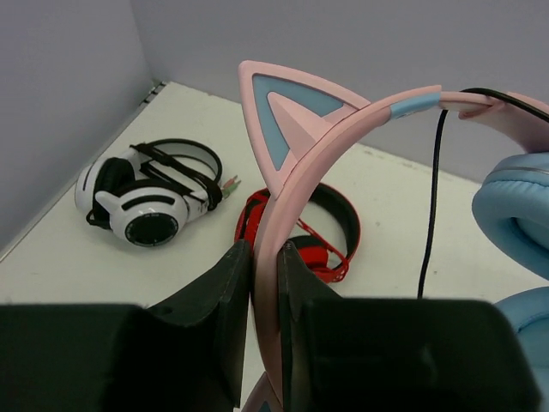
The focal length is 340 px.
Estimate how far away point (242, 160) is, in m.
0.571
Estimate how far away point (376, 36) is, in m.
0.469
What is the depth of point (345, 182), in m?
0.563
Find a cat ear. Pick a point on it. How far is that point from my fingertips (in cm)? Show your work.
Where the fingertips would meet: at (263, 247), depth ≈ 14.9 cm
Cat ear: at (292, 106), depth ≈ 13.7 cm
Forward = object depth - fingertip depth = 13.7 - 14.9 = -1.2 cm
Right of the fingertips ≈ 1.2 cm
Down from the fingertips ≈ -5.9 cm
Straight-line distance = √(forward² + right² + down²) = √((-1.2)² + 1.2² + (-5.9)²) = 6.1 cm
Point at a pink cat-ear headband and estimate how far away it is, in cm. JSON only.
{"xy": [304, 119], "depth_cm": 13.7}
